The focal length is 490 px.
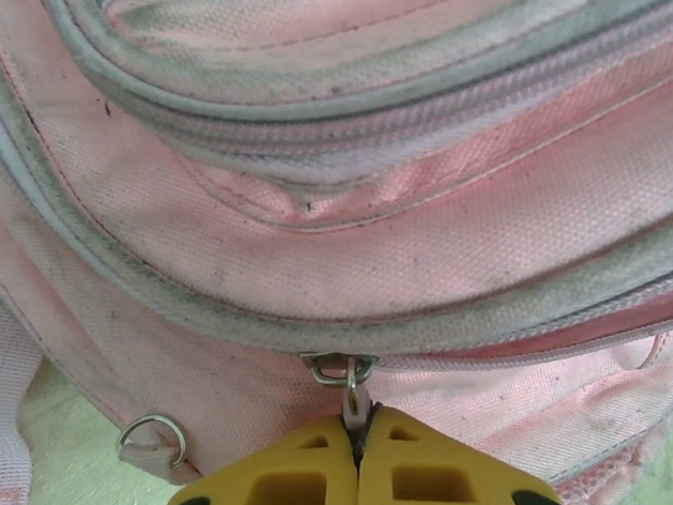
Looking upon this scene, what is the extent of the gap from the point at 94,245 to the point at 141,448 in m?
0.059

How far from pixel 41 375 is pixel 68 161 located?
0.371ft

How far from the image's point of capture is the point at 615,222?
76 mm

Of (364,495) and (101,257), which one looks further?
(101,257)

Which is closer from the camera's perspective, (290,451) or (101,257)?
(290,451)

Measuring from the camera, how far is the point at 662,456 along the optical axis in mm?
284

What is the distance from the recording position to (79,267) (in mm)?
113

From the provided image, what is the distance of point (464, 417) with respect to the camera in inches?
4.80

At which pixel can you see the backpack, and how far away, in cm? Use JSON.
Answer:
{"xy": [456, 241], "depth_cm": 8.4}

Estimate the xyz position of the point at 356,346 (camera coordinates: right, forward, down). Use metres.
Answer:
(0.004, 0.088, 0.017)

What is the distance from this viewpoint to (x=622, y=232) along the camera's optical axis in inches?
2.99

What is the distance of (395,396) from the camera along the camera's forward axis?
112 mm

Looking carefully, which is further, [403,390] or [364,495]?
[403,390]

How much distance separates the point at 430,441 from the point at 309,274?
0.117ft

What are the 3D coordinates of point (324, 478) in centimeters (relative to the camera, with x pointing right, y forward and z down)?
(-0.2, 6.9, 3.3)

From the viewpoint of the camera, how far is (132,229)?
99mm

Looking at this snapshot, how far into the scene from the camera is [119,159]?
0.099m

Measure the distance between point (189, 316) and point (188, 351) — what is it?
2.0 cm
